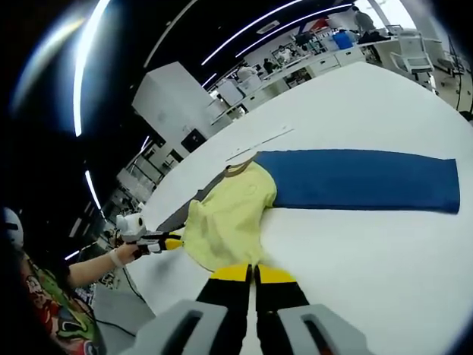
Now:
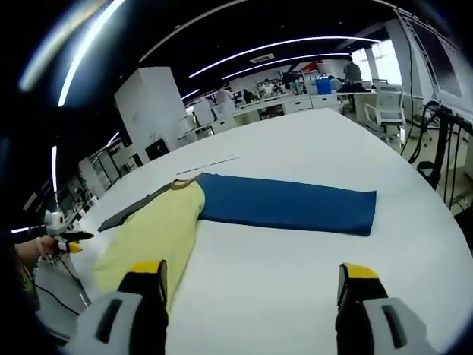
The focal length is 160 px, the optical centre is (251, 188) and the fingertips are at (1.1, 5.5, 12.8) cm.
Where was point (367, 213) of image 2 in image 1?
[453, 185]
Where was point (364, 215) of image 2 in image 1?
[450, 187]
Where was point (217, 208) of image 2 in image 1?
[289, 191]
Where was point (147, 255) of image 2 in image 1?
[223, 257]
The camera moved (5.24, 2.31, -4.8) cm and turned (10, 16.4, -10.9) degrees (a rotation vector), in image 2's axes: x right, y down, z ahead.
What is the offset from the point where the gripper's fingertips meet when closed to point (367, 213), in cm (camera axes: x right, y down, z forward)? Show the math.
Match in image 1: (453, 185)
Lens distortion: too large to triangulate
Depth by eye ≈ 18.2 cm
Right of the camera ≈ 16.6 cm
Down from the camera ≈ 3.7 cm
Offset = (right, down, depth) - fingertips = (16.6, 3.7, 18.2) - (1.1, 5.5, 12.8) = (15.5, -1.8, 5.4) cm
Would the fingertips close on that exact spot? no
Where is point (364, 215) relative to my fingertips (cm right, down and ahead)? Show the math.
Match in image 1: (450, 187)
Lens distortion: too large to triangulate
Depth by eye ≈ 18.3 cm
Right of the camera ≈ 15.9 cm
Down from the camera ≈ 3.8 cm
Offset = (right, down, depth) - fingertips = (15.9, 3.8, 18.3) - (1.1, 5.5, 12.8) = (14.8, -1.7, 5.5) cm
Would the fingertips close on that exact spot? no
